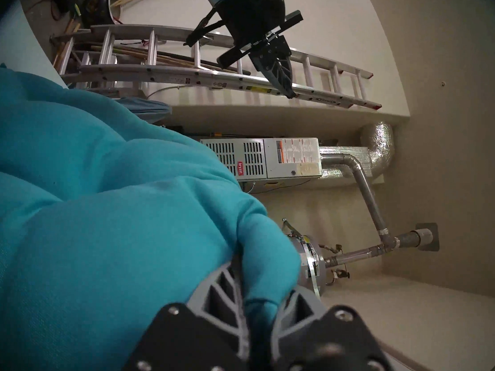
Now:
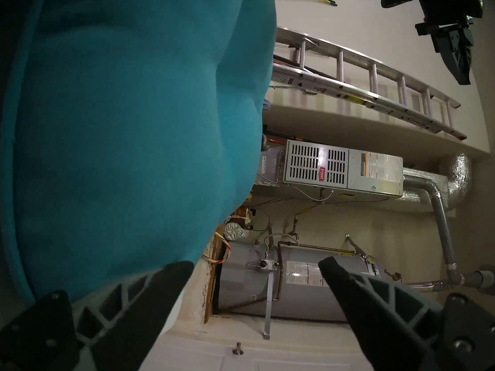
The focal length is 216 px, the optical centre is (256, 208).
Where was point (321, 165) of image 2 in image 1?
[238, 159]
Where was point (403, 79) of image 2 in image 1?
[307, 60]
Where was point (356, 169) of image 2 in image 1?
[273, 157]
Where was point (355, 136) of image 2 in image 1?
[271, 123]
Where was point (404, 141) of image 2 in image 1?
[320, 121]
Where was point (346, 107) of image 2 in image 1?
[254, 97]
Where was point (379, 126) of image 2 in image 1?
[292, 110]
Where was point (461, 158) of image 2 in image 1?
[380, 127]
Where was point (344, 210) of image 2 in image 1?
[276, 196]
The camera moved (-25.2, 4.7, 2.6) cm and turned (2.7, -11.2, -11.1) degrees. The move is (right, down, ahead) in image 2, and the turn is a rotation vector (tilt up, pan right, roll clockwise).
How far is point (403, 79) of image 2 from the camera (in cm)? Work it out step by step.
Match in image 1: (307, 60)
Lens distortion: too large to triangulate
Depth ~ 158.7 cm
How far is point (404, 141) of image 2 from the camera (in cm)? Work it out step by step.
Match in image 1: (320, 121)
Lens distortion: too large to triangulate
Depth ~ 193.7 cm
